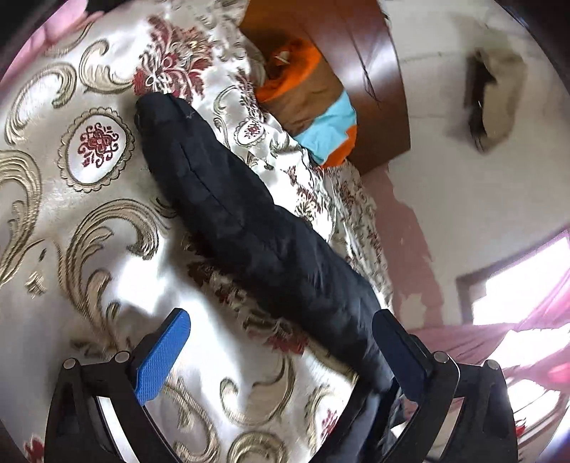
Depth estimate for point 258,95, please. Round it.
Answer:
around 0.43 m
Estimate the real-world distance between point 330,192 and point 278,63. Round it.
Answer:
around 0.50 m
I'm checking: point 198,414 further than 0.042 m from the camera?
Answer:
yes
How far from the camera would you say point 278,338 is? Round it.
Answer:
around 0.15 m
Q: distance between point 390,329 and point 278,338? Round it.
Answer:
around 0.09 m
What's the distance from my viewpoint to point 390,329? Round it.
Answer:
around 0.09 m
